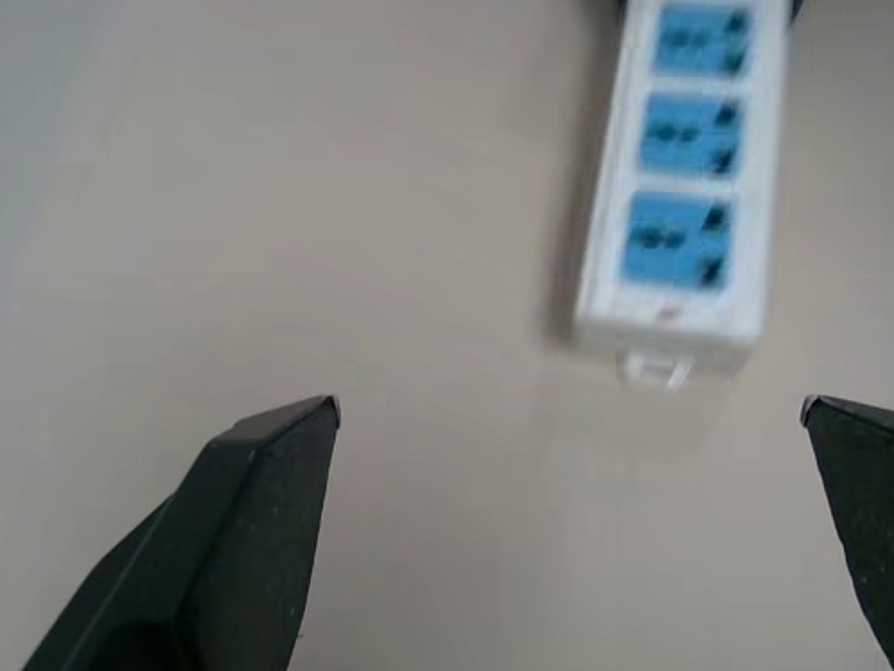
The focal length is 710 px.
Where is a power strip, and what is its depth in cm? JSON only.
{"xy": [674, 278], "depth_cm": 21.3}
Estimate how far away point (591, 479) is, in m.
0.231
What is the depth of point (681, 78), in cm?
23.1
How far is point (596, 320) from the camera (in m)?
0.216
